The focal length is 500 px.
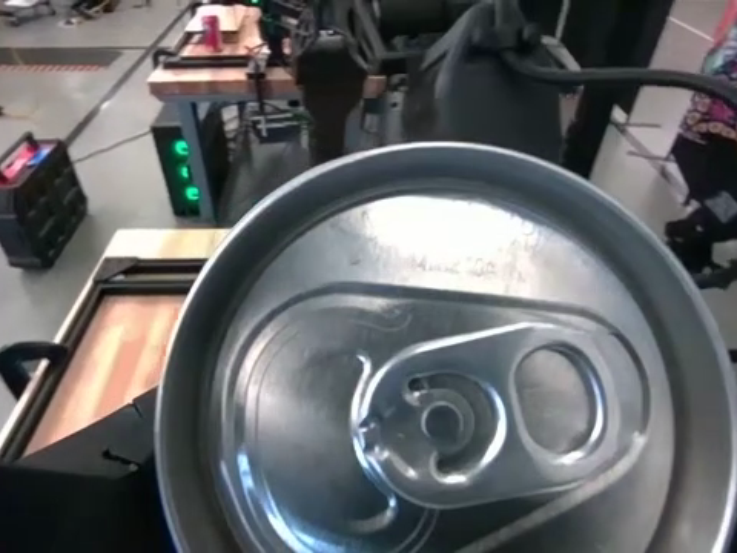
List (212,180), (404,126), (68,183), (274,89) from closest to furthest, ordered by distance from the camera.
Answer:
(404,126) → (274,89) → (212,180) → (68,183)

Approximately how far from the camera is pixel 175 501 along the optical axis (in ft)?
0.199

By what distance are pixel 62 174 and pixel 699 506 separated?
2.714 metres

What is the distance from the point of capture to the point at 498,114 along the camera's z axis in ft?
0.749

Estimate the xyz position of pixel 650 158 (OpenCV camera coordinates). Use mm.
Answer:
(1711, -715, 3060)

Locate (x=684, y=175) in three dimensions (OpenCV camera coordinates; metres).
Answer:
(1.708, -0.545, 2.728)

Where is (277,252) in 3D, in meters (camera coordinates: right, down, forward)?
(-0.013, -0.003, 0.071)

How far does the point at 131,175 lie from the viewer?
2.779 metres

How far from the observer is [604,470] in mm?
63

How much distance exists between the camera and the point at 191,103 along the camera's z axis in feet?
5.590

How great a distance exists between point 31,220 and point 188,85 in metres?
1.006

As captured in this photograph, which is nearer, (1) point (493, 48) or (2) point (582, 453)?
(2) point (582, 453)

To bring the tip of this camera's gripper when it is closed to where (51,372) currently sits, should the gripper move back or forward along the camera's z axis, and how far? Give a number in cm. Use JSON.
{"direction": "forward", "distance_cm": 57.2}

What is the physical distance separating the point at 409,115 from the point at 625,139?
11.622 feet

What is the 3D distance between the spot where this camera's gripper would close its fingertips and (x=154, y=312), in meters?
0.769

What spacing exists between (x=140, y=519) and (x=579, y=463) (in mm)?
53

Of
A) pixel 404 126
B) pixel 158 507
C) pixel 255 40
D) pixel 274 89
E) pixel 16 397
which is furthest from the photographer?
pixel 255 40

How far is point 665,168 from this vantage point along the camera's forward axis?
295.4 cm

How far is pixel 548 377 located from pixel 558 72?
0.674 feet

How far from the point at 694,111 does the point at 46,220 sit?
305.5 cm

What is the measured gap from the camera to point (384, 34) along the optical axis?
0.945ft

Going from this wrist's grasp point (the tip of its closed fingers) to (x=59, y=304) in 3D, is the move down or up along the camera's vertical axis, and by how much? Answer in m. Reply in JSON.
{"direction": "down", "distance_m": 0.097}

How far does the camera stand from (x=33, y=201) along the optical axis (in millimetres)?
2045

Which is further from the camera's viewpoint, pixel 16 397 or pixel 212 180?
pixel 212 180

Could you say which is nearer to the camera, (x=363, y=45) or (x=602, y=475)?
(x=602, y=475)

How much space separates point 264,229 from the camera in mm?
70

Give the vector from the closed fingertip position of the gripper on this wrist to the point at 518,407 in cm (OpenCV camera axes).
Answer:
(1.2, -0.3, -4.6)
